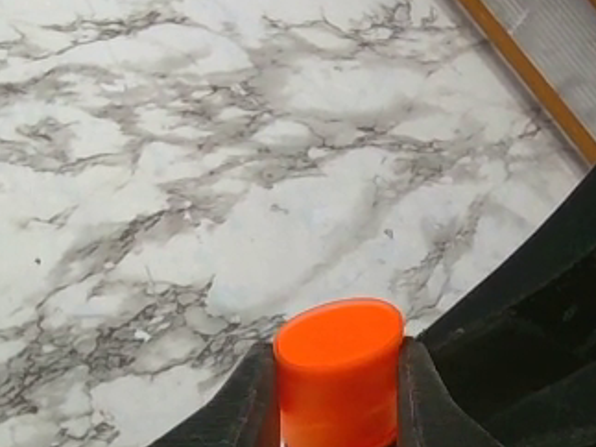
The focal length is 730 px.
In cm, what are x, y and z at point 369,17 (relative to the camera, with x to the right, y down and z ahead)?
(6.3, -17.6, 62.9)

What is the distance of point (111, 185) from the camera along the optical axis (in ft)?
1.522

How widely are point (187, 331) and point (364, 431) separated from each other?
0.964ft

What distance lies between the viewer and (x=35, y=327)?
0.402 m

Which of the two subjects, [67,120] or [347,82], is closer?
[67,120]

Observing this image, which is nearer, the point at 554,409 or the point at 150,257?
the point at 554,409

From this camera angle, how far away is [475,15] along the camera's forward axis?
65.1 cm

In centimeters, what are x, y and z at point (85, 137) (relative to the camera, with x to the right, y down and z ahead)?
(-13.3, -5.4, 47.8)

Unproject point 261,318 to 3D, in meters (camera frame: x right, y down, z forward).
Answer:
(-0.022, 0.058, 0.444)

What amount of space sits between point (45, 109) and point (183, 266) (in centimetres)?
13.7

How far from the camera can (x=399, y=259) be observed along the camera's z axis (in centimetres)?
49.9

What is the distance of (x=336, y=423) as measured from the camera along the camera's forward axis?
14.1 centimetres

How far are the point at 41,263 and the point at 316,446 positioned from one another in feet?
1.037

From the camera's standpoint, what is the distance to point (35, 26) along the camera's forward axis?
0.515m

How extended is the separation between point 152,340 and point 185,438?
33.0cm

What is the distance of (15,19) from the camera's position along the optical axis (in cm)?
51.3

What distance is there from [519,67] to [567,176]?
0.350 ft

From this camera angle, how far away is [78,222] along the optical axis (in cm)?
44.3

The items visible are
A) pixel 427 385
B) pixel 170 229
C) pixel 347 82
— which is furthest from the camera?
pixel 347 82

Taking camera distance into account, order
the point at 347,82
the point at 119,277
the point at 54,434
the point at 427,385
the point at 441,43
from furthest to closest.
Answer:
the point at 441,43 > the point at 347,82 > the point at 119,277 > the point at 54,434 > the point at 427,385

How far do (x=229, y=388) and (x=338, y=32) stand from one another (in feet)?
1.725

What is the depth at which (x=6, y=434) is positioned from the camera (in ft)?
1.208

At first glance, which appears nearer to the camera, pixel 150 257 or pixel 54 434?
pixel 54 434
